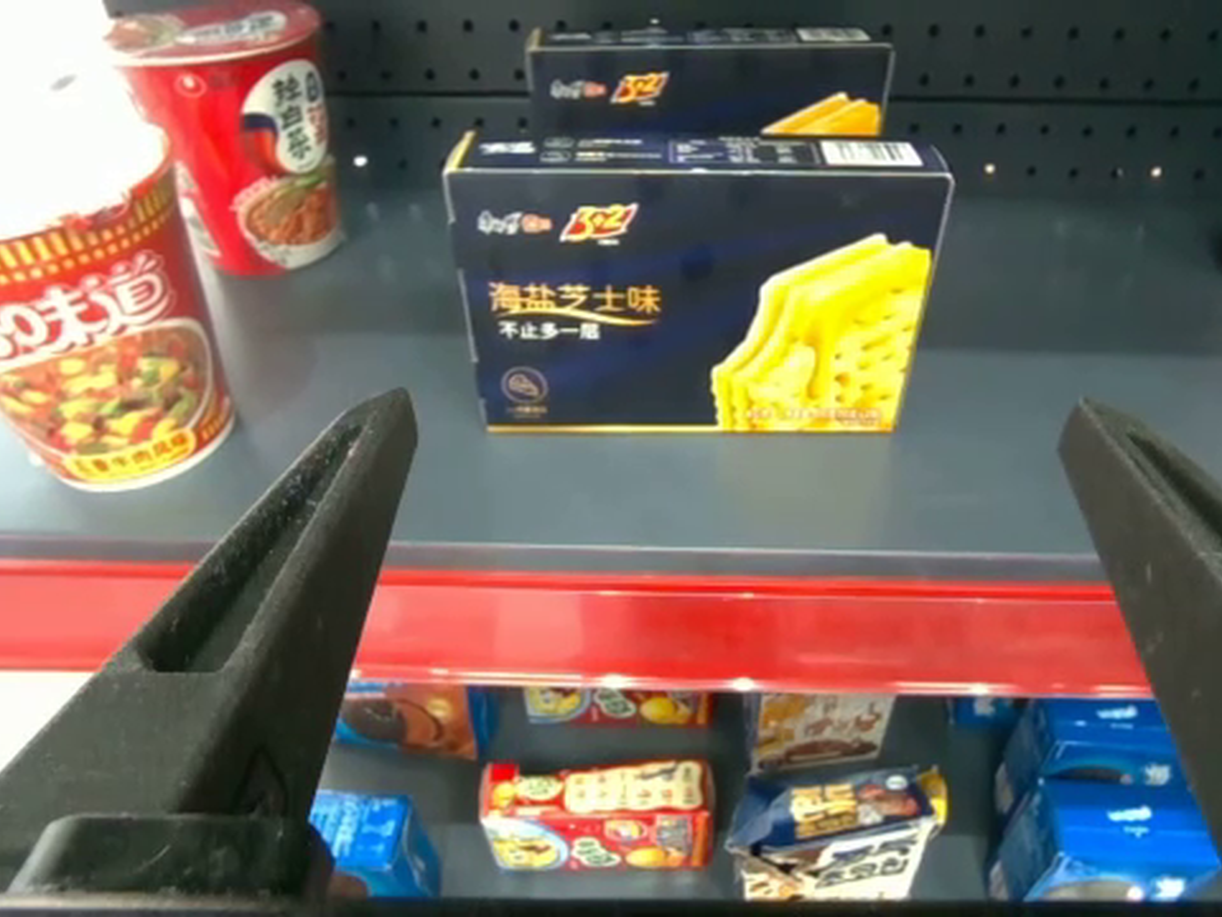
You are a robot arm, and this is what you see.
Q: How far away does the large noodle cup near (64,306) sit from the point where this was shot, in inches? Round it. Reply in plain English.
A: Seen from the camera, the large noodle cup near (64,306) lies at a depth of 10 inches.
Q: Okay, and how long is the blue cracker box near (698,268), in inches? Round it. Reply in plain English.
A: The length of the blue cracker box near (698,268) is about 6 inches.
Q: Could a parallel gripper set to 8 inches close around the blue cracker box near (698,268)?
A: Yes.
